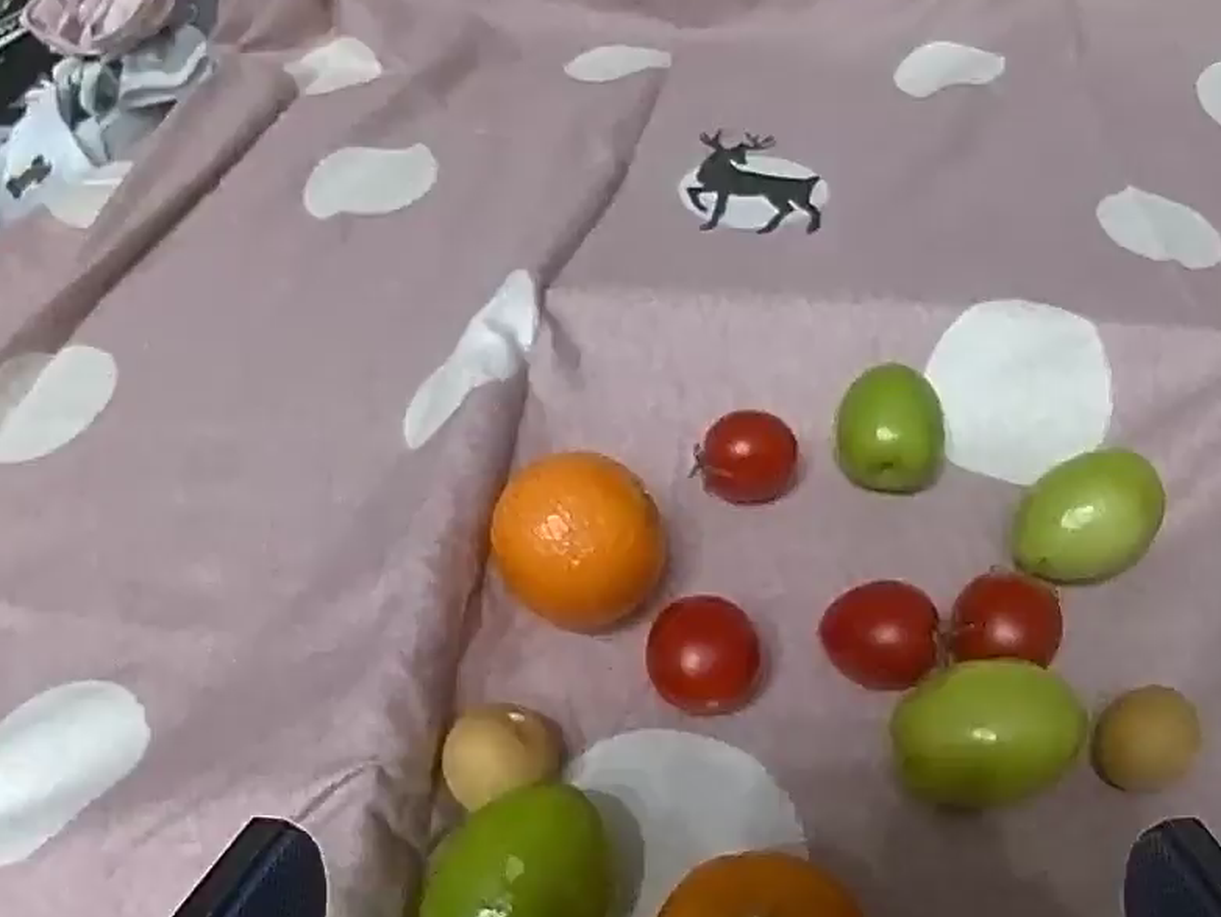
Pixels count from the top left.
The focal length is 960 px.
To guide a person at the camera from the orange at pixel [576, 545] to the smaller green fruit at pixel [889, 427], do I say go right or left?
1) left 2) right
Answer: 2)
Would it be wrong to deny that the smaller green fruit at pixel [889, 427] is to the right of the orange at pixel [576, 545], from the camera's perspective?
1) no 2) yes
Answer: 2)
